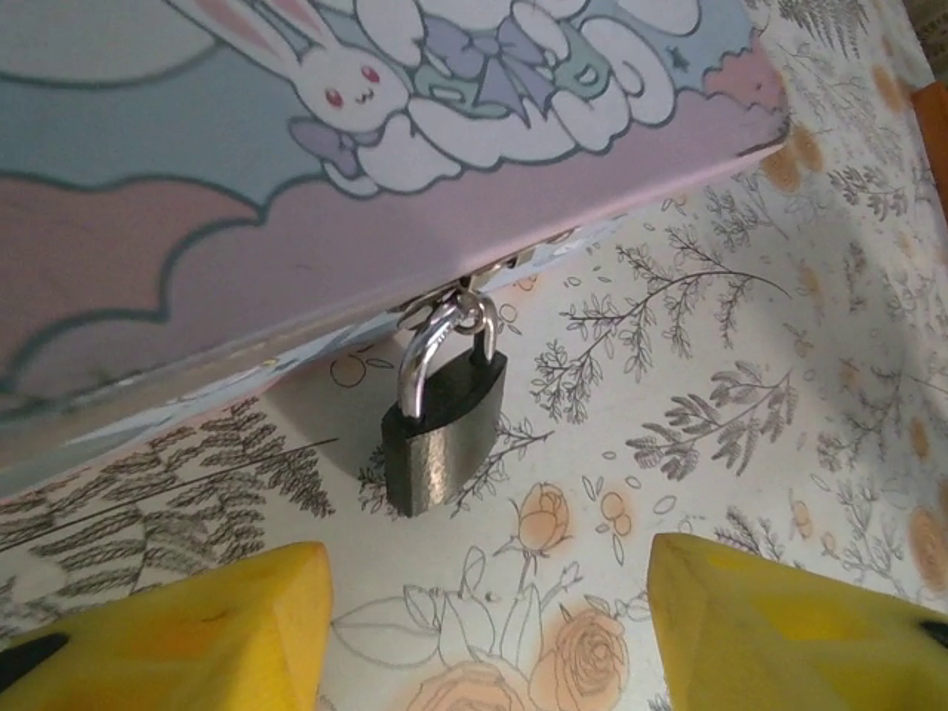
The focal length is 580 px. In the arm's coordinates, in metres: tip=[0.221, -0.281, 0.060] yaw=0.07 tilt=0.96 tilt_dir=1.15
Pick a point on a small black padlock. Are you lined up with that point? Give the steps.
Small black padlock: at (443, 431)
Spot straight below the gripper: (380, 569)
Gap right in the image ≈ 0.000 m
Gap up in the image ≈ 0.026 m
Image right, in the arm's axes = (cos(yaw), sin(yaw)) = (cos(0.07), sin(0.07)) = (0.998, 0.070)
Image up, in the arm's axes = (-sin(yaw), cos(yaw)) = (-0.070, 0.998)
Move = gap right × image right + gap up × image up = 0.000 × (0.998, 0.070) + 0.026 × (-0.070, 0.998) = (-0.002, 0.026) m
New position = tip + move = (0.221, -0.281) + (-0.002, 0.026) = (0.219, -0.255) m
Length of the move = √((-0.002)² + 0.026²) = 0.026 m
Lined up (within 0.02 m)? 0.026 ≥ 0.02, so no
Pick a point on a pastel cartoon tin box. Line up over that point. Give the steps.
Pastel cartoon tin box: at (296, 178)
Spot straight below the gripper: (380, 569)
Gap right in the image ≈ -0.046 m
Gap up in the image ≈ 0.037 m
Image right, in the arm's axes = (cos(yaw), sin(yaw)) = (cos(0.07), sin(0.07)) = (0.998, 0.070)
Image up, in the arm's axes = (-sin(yaw), cos(yaw)) = (-0.070, 0.998)
Move = gap right × image right + gap up × image up = -0.046 × (0.998, 0.070) + 0.037 × (-0.070, 0.998) = (-0.048, 0.034) m
New position = tip + move = (0.221, -0.281) + (-0.048, 0.034) = (0.173, -0.247) m
Length of the move = √((-0.048)² + 0.034²) = 0.059 m
Lined up before the move (within 0.02 m)? 0.059 ≥ 0.02, so no
